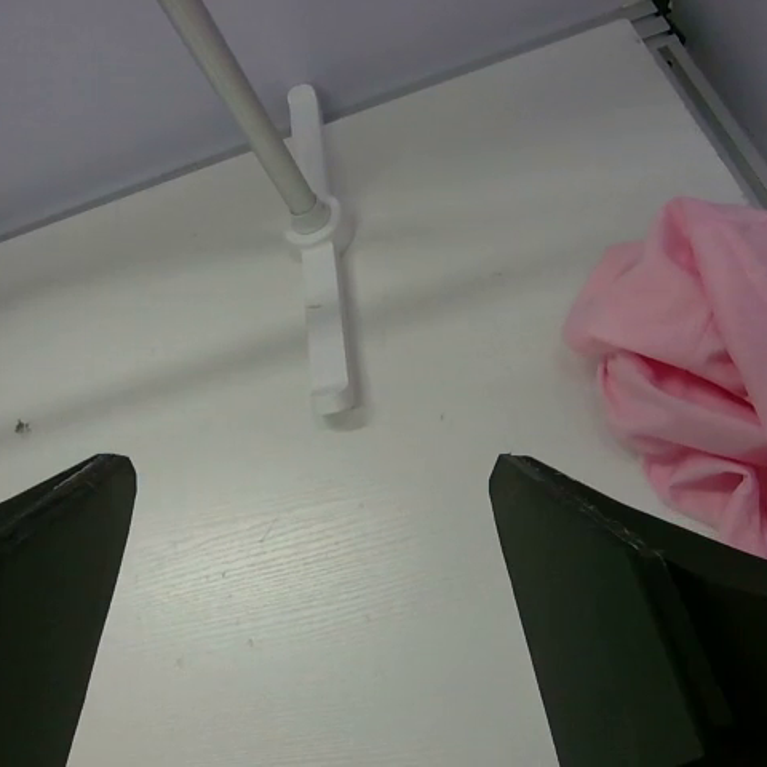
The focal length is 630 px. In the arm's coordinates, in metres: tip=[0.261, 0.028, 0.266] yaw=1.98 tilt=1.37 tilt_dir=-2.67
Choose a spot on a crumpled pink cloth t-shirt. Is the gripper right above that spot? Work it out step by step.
Crumpled pink cloth t-shirt: pixel (707, 360)
Going straight down, the gripper lands at: (461, 624)
Offset right in the picture ≈ 0.155 m
Offset up in the picture ≈ 0.124 m
Picture right, in the arm's axes = (cos(yaw), sin(yaw)) = (cos(1.98), sin(1.98)) = (-0.398, 0.917)
Picture up, in the arm's axes = (-sin(yaw), cos(yaw)) = (-0.917, -0.398)
Move = offset right × picture right + offset up × picture up = 0.155 × (-0.398, 0.917) + 0.124 × (-0.917, -0.398) = (-0.175, 0.093) m
Goal = tip + move = (0.261, 0.028) + (-0.175, 0.093) = (0.086, 0.121) m
Distance to move = √((-0.175)² + 0.093²) = 0.198 m
Lined up (within 0.02 m)? 0.198 ≥ 0.02, so no
